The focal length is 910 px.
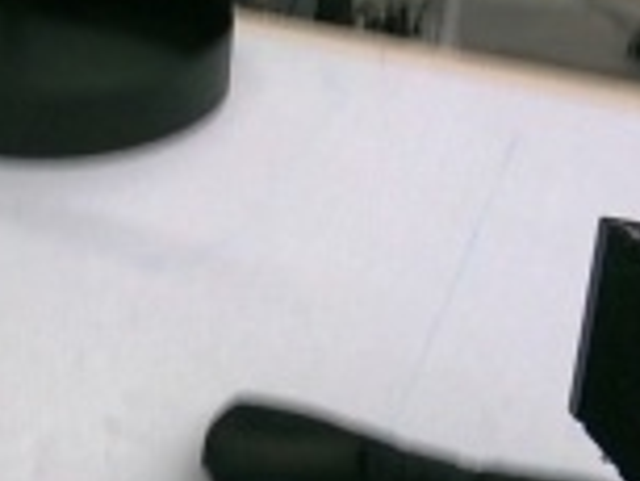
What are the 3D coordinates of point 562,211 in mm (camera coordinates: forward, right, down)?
(340, 82, -10)

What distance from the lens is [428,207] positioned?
33.3cm

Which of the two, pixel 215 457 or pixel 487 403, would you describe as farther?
pixel 487 403

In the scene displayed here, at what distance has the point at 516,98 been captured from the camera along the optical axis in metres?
0.415

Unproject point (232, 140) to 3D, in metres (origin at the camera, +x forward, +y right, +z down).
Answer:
(0.363, -0.036, -0.040)

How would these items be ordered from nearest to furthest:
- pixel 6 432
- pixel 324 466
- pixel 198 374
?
pixel 324 466 → pixel 6 432 → pixel 198 374

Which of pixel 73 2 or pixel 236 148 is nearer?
pixel 236 148

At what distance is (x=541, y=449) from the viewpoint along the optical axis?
240 mm

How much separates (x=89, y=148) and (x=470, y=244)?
141mm

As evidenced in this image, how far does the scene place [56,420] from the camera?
22.8cm

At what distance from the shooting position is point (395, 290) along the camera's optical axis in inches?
11.44

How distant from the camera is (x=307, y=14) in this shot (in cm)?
180.0

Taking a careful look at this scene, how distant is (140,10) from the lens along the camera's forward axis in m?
0.443

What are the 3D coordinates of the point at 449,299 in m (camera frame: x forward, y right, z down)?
(0.289, 0.038, 0.018)

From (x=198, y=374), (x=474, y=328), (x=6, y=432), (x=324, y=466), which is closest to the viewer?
(x=324, y=466)

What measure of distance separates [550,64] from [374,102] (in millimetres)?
1817

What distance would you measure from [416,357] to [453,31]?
1669 millimetres

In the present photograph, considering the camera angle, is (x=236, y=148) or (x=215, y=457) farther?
(x=236, y=148)

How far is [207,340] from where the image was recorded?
0.261 m

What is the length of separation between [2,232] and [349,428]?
14.8 cm

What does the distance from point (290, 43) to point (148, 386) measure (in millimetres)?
250

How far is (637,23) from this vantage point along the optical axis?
93.56 inches

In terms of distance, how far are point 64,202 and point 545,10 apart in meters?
2.274
